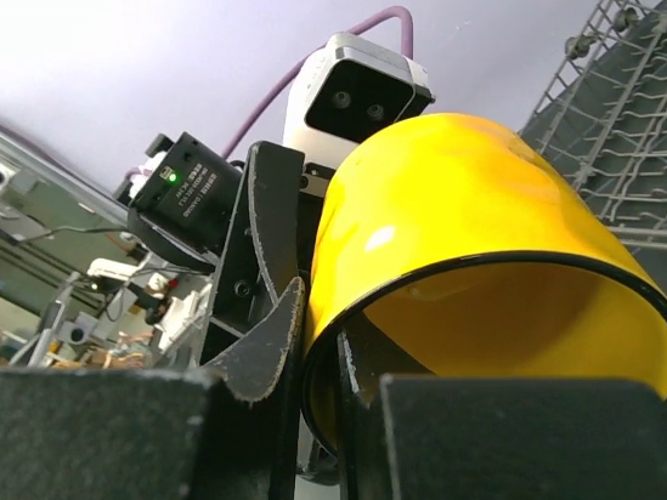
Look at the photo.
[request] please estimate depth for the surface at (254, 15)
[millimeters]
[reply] 674 mm.
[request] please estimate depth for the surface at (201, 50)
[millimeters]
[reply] 695 mm.
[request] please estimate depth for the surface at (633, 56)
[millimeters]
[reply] 616 mm.
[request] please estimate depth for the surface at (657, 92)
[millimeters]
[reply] 557 mm.
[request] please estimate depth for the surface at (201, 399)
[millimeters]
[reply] 38 mm.
